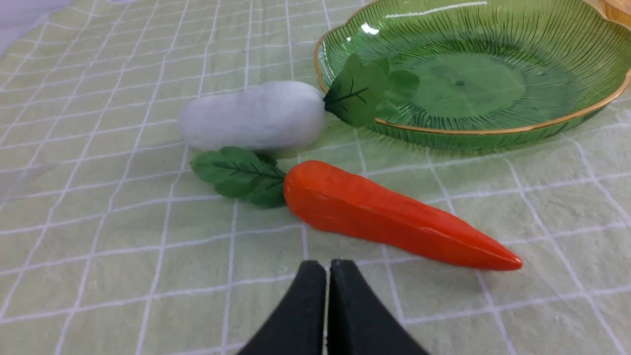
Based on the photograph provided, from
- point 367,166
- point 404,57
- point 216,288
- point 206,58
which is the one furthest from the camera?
point 206,58

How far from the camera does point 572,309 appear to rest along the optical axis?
0.752 ft

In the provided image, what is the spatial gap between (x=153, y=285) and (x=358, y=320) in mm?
224

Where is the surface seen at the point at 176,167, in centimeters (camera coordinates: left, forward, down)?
(11.4, 36.1, -1.3)

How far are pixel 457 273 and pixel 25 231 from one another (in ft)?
1.00

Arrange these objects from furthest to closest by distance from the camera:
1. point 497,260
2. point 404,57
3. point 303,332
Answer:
point 404,57 → point 497,260 → point 303,332

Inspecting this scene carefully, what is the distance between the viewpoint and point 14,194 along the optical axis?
0.36 meters

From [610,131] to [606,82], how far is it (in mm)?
47

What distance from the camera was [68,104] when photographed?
0.47 meters

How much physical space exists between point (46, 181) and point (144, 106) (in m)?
0.12

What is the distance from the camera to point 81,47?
577 mm

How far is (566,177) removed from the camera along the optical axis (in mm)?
296

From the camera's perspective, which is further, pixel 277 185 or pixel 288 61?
pixel 288 61

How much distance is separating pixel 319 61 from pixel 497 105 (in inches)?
6.02

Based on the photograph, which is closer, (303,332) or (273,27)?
(303,332)

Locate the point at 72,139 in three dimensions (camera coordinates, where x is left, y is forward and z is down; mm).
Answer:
(227, 415, -40)

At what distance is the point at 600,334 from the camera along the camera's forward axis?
0.22 meters

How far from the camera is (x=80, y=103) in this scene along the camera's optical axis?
463mm

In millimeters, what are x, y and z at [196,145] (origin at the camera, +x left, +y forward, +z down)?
(93, 343, -29)

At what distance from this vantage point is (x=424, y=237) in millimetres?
252

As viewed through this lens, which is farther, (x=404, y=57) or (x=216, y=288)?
(x=404, y=57)

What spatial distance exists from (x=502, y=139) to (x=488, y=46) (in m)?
0.18

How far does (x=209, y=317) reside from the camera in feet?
0.83
